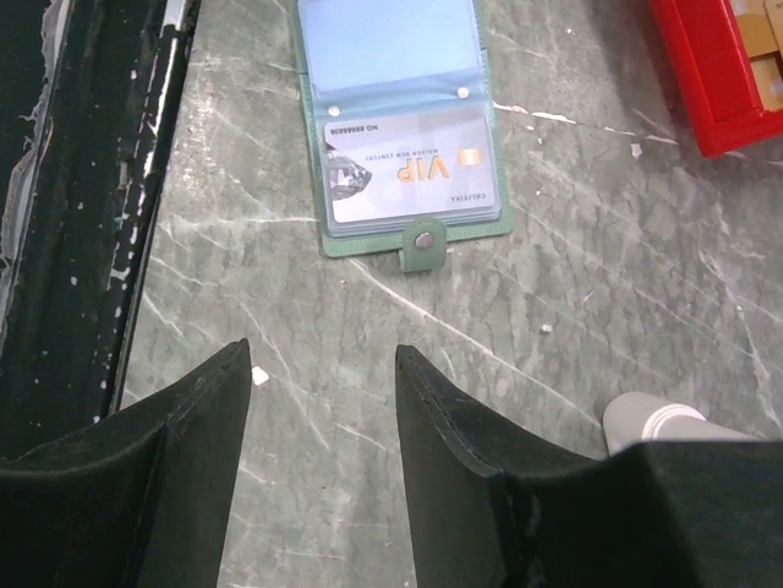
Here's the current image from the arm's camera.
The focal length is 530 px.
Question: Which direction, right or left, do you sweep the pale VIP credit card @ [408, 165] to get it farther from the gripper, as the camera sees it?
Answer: right

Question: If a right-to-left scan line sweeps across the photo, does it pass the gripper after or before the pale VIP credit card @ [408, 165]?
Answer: after

